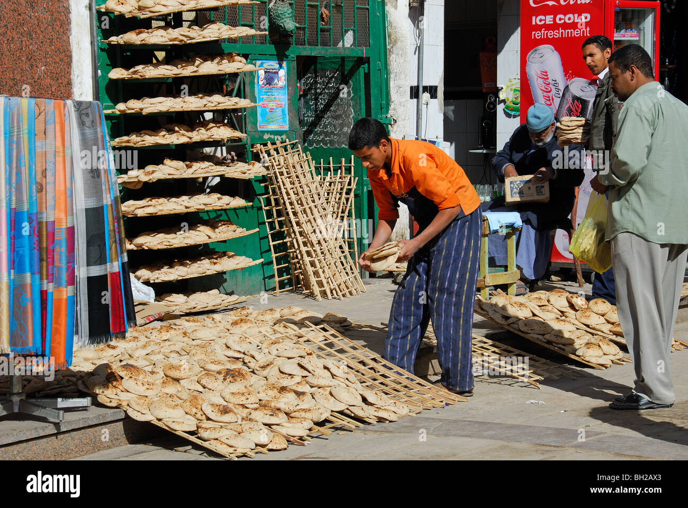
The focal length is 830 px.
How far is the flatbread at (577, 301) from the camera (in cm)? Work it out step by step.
Edge pixels: (570, 294), (584, 309)
True size ≈ 18.6 cm
Apparent size = sqrt((584 - 570)^2 + (309 - 294)^2) = 21 px
Distance = focal length * true size / apparent size = 830 * 18.6 / 21 = 735.1 cm
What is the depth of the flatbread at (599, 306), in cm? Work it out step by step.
Edge pixels: (591, 299), (607, 313)
True size ≈ 19.4 cm
Apparent size = sqrt((607 - 591)^2 + (313 - 299)^2) = 21 px
Distance = focal length * true size / apparent size = 830 * 19.4 / 21 = 766.8 cm
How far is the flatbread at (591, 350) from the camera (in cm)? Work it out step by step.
Edge pixels: (575, 351), (603, 352)
True size ≈ 22.2 cm
Apparent size = sqrt((603 - 575)^2 + (352 - 351)^2) = 28 px
Distance = focal length * true size / apparent size = 830 * 22.2 / 28 = 658.1 cm
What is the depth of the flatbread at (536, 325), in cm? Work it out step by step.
Edge pixels: (517, 324), (550, 327)
True size ≈ 27.4 cm
Apparent size = sqrt((550 - 517)^2 + (327 - 324)^2) = 33 px
Distance = focal length * true size / apparent size = 830 * 27.4 / 33 = 689.2 cm
